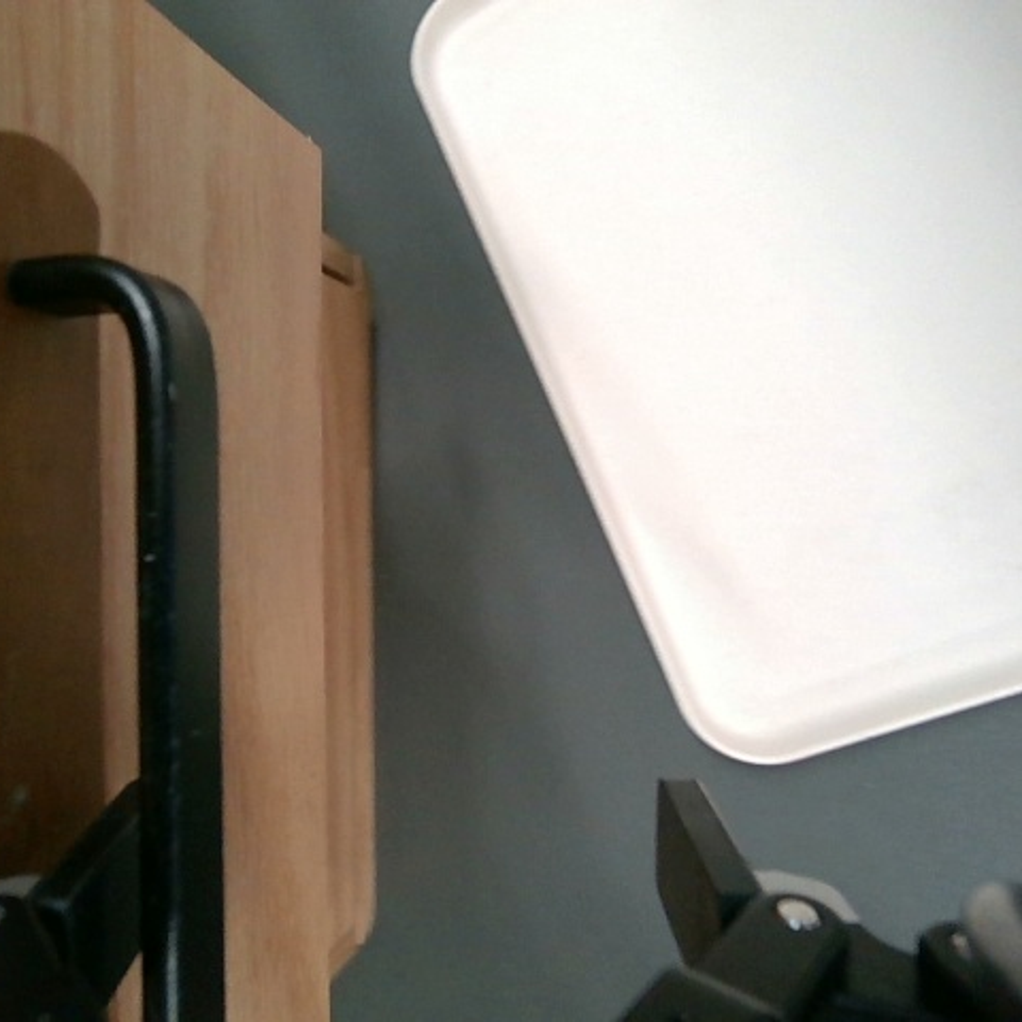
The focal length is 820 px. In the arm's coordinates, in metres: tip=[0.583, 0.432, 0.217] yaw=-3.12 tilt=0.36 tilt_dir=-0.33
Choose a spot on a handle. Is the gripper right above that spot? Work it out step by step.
Handle: pixel (62, 286)
Where the gripper would land: (612, 621)
Gap right in the image ≈ -0.047 m
Gap up in the image ≈ 0.093 m
Image right, in the arm's axes = (cos(yaw), sin(yaw)) = (cos(-3.12), sin(-3.12)) = (-1.000, -0.022)
Image up, in the arm's axes = (-sin(yaw), cos(yaw)) = (0.022, -1.000)
Move = gap right × image right + gap up × image up = -0.047 × (-1.000, -0.022) + 0.093 × (0.022, -1.000) = (0.049, -0.092) m
New position = tip + move = (0.583, 0.432) + (0.049, -0.092) = (0.632, 0.340) m
Length of the move = √(0.049² + (-0.092)²) = 0.104 m
Lined up (within 0.02 m)? 0.104 ≥ 0.02, so no
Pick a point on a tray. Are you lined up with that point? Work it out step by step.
Tray: pixel (805, 243)
Where the gripper would land: (612, 621)
Gap right in the image ≈ 0.086 m
Gap up in the image ≈ 0.163 m
Image right, in the arm's axes = (cos(yaw), sin(yaw)) = (cos(-3.12), sin(-3.12)) = (-1.000, -0.022)
Image up, in the arm's axes = (-sin(yaw), cos(yaw)) = (0.022, -1.000)
Move = gap right × image right + gap up × image up = 0.086 × (-1.000, -0.022) + 0.163 × (0.022, -1.000) = (-0.082, -0.165) m
New position = tip + move = (0.583, 0.432) + (-0.082, -0.165) = (0.501, 0.267) m
Length of the move = √((-0.082)² + (-0.165)²) = 0.184 m
Lined up (within 0.02 m)? 0.184 ≥ 0.02, so no
